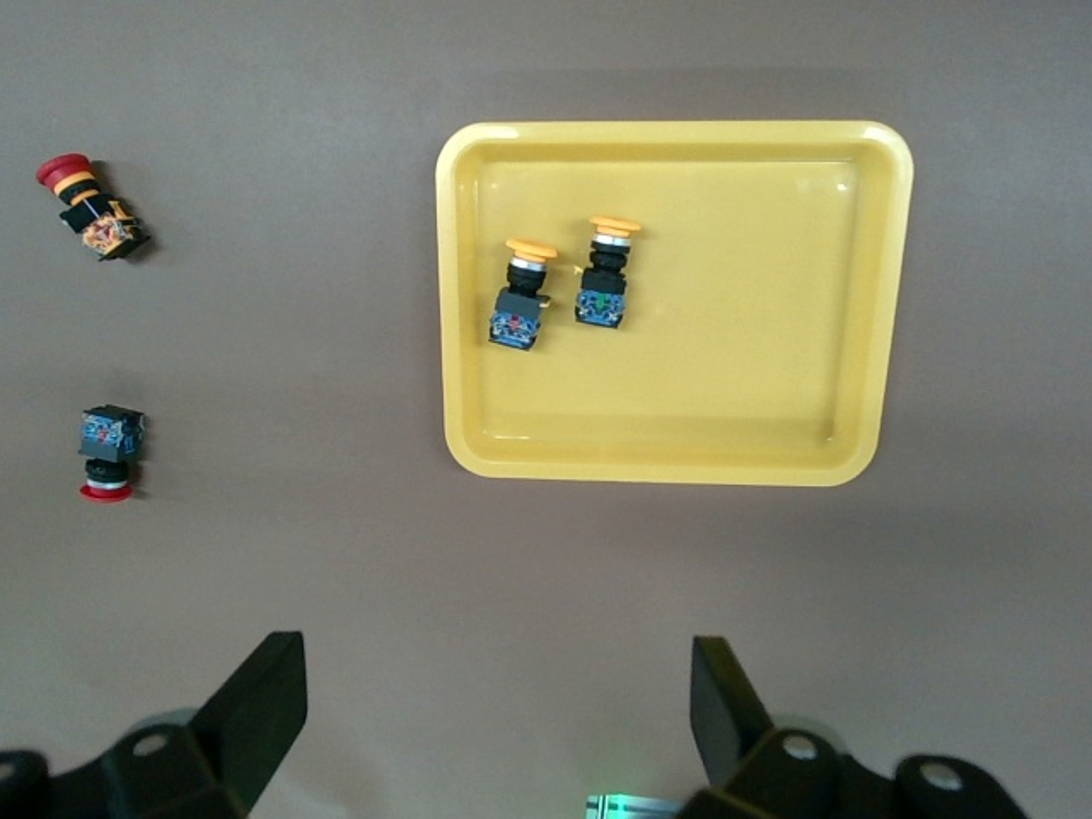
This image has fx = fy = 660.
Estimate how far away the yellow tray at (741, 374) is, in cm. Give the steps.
Physical size ~ 33.4 cm
Edges: (441, 302), (894, 302)
Size in pixels = 894 - 441 = 453 px
Depth = focal length * physical size / size in pixels = 660 * 33.4 / 453 = 48.7 cm
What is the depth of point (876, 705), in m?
0.587
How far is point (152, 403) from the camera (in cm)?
56.9
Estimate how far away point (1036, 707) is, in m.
0.575
